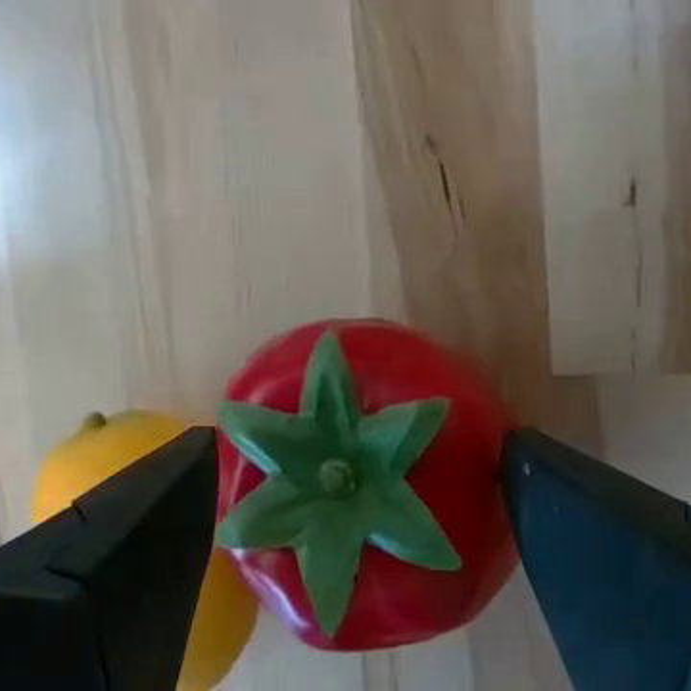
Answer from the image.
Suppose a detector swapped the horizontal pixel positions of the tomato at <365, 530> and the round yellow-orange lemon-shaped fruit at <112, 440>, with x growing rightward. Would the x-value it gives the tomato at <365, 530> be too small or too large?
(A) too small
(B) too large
(A) too small
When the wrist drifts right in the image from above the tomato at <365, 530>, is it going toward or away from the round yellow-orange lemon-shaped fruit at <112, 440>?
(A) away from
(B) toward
(A) away from
